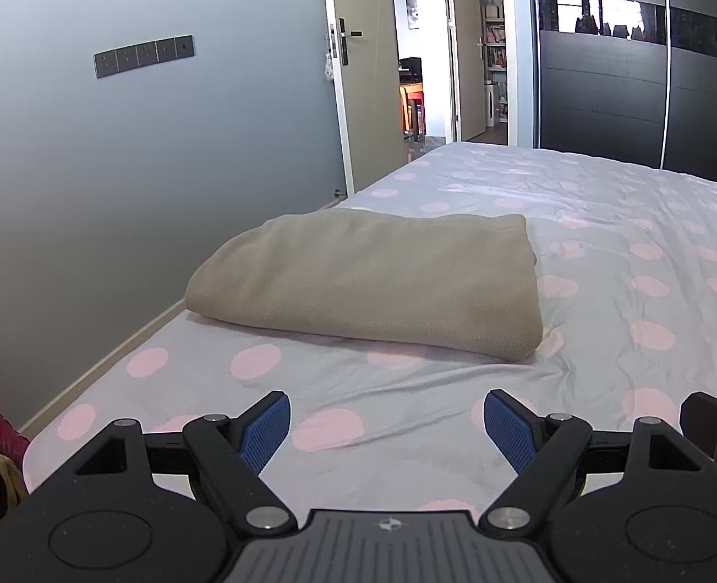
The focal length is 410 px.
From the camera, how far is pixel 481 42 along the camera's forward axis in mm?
3521

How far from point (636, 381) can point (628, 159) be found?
211.8 cm

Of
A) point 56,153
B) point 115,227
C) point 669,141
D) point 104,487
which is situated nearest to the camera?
point 104,487

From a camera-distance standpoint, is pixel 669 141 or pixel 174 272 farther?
pixel 669 141

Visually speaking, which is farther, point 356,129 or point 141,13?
point 356,129

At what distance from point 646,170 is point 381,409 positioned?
1.301 meters

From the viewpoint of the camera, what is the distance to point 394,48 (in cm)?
223.3

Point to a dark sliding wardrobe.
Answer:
[662, 59]

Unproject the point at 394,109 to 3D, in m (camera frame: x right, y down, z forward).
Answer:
(0.213, -1.148, 2.404)

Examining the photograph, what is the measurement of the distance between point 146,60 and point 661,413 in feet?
5.287

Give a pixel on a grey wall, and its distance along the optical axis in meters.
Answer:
(112, 180), 1.151 meters

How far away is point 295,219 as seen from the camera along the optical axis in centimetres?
70.6

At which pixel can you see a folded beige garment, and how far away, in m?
(376, 279), 0.523 m

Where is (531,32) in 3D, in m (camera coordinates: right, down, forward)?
(0.927, -1.457, 1.806)

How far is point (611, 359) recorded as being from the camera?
0.433 meters

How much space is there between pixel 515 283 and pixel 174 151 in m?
1.306

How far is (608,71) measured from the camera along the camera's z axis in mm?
1731

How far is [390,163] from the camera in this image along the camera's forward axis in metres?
2.466

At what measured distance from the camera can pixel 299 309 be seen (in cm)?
53.1

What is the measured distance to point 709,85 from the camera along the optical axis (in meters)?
1.394

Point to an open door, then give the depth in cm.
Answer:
(370,70), 203.6 cm

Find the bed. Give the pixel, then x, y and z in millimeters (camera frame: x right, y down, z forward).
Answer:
(635, 241), at (556, -106, 690)
